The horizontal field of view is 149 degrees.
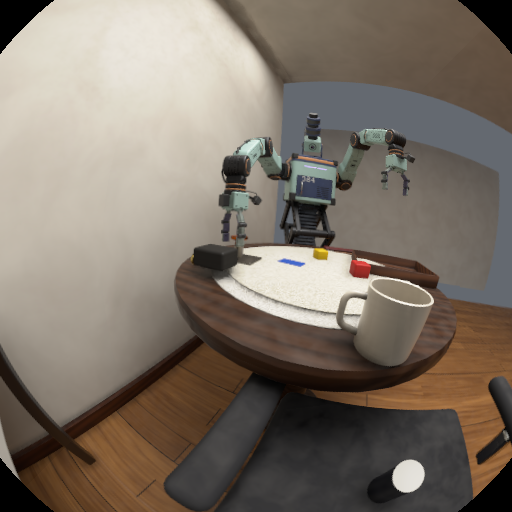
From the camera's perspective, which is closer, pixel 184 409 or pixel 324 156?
pixel 184 409

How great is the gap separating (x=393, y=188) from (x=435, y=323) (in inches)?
151.58

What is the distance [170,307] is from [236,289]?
779 millimetres

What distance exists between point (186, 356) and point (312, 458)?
113.8cm

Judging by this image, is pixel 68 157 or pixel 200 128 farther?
pixel 200 128

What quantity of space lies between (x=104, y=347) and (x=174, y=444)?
1.768ft

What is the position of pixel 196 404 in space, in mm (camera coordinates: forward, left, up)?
(788, 310, -775)

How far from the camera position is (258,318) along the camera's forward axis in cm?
31.6

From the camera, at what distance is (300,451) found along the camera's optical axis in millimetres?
218

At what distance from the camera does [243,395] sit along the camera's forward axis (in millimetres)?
225

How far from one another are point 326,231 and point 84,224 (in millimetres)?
1160

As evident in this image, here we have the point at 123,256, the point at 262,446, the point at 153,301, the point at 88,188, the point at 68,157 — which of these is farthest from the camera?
the point at 153,301

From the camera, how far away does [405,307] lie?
17.1 centimetres

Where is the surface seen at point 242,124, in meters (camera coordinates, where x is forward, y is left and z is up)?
(1.336, 0.109, 1.058)

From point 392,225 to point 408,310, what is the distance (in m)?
3.950

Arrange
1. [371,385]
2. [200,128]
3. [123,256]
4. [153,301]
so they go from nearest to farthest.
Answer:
[371,385] < [123,256] < [153,301] < [200,128]

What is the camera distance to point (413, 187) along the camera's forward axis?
281.0 centimetres

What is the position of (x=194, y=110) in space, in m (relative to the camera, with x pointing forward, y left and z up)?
(0.865, 0.350, 0.827)

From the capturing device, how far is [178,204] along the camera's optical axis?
0.959m

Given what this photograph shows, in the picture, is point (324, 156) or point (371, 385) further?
point (324, 156)

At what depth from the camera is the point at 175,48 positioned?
21.94 inches

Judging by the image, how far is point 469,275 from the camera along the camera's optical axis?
8.033 feet

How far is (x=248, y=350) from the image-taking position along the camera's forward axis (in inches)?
9.48
